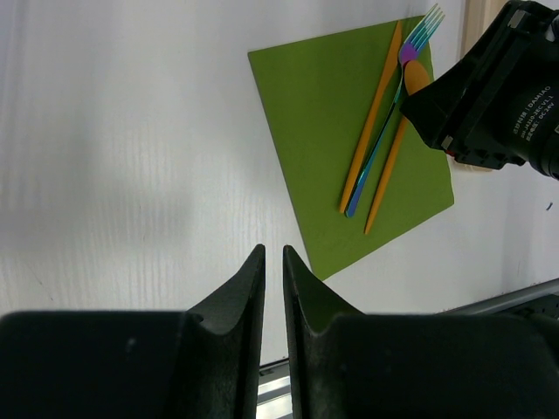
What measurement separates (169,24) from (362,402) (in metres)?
0.258

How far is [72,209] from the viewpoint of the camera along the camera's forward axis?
216 mm

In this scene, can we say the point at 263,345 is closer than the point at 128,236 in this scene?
No

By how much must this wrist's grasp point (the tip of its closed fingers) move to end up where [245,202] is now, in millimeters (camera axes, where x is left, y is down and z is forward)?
(24, -26, 121)

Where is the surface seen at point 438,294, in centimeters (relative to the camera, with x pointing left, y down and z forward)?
(-18.5, 9.7, 39.8)

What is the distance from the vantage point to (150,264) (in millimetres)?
243

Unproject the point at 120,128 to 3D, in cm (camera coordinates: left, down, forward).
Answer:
(10.5, -5.4, 22.2)

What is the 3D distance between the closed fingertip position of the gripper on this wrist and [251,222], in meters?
0.128

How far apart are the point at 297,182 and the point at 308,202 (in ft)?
0.068

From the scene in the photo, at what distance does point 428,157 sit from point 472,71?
131mm

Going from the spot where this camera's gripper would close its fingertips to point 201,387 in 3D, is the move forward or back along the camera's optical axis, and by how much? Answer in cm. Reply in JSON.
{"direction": "back", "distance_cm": 10.7}

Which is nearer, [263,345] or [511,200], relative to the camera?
[263,345]

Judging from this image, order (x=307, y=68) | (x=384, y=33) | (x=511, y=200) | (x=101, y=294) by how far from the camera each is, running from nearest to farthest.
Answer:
(x=101, y=294), (x=307, y=68), (x=384, y=33), (x=511, y=200)

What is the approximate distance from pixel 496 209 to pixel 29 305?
488 millimetres

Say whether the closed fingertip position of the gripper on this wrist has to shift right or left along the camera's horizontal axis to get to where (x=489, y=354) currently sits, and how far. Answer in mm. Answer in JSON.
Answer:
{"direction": "right", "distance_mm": 23}

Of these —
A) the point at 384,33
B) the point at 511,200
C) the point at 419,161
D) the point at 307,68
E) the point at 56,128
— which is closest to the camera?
the point at 56,128

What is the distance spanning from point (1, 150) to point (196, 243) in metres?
0.130

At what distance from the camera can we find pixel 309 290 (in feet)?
0.312

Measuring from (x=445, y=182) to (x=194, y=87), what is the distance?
0.285 meters

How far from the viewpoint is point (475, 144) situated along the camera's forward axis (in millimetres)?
233

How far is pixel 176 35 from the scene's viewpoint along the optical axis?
9.11 inches

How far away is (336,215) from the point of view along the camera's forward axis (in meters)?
0.313

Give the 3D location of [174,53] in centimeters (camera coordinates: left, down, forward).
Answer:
(7.2, -10.8, 23.2)

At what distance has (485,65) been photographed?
8.47 inches

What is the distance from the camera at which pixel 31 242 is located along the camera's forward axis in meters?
0.207

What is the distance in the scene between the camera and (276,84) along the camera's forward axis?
0.886ft

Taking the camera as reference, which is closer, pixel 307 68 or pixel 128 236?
pixel 128 236
